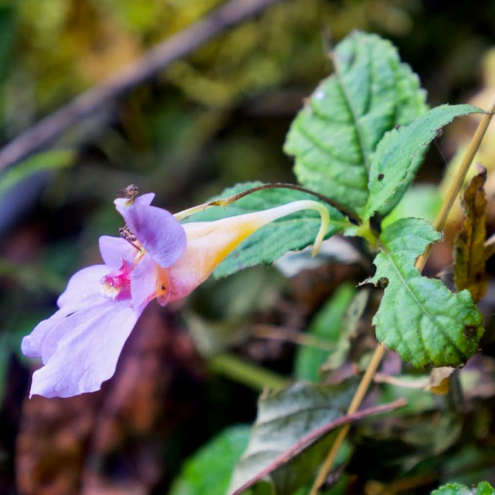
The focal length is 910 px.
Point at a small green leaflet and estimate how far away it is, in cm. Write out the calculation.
Location: (352, 118)
Endpoints: (317, 191), (389, 42)
Apparent size = sqrt((389 - 317)^2 + (191 - 42)^2) = 165 px
Physical size: about 3.1 cm
Depth = focal length * physical size / apparent size = 910 * 3.1 / 165 = 17.1 cm
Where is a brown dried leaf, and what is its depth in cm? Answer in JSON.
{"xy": [110, 436], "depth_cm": 23.9}
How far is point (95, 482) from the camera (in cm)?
23.3
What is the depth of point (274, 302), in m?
0.25
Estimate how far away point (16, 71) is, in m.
0.34
